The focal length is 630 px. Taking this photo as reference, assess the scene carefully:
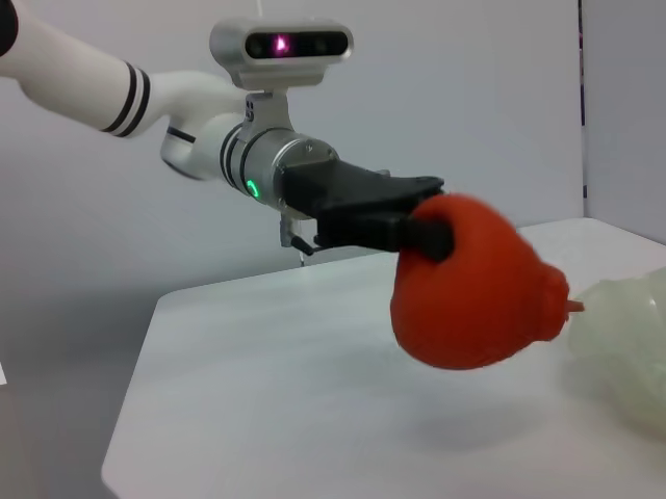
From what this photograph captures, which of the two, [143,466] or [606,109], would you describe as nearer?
[143,466]

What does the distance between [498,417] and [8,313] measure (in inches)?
25.74

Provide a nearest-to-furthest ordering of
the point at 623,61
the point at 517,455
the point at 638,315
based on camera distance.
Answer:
1. the point at 517,455
2. the point at 638,315
3. the point at 623,61

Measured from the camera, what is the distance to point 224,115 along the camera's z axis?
514 mm

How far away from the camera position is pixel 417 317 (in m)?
0.312

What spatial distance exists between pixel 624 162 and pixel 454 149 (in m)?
0.211

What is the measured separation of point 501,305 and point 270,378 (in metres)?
0.300

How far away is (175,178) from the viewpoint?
2.614ft

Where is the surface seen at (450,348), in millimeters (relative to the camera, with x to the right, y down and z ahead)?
(54, 48, 308)

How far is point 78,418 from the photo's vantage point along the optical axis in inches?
34.46

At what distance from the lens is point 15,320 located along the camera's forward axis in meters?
0.822

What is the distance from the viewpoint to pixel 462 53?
2.677ft

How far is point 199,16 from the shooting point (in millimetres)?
764

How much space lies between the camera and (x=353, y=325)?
2.095 ft

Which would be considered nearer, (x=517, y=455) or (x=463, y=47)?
(x=517, y=455)

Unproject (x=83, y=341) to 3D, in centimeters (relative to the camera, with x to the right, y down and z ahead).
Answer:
(-34.0, 12.1, 84.4)

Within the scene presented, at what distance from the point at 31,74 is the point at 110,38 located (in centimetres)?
35.1

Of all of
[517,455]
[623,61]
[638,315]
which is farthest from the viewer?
[623,61]

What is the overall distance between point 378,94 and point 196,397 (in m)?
0.466

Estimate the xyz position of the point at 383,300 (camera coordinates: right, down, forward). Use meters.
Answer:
(0.048, 0.055, 0.691)

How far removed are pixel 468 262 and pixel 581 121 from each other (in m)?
0.642

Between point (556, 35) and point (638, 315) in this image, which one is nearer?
point (638, 315)

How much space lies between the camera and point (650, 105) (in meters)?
0.722
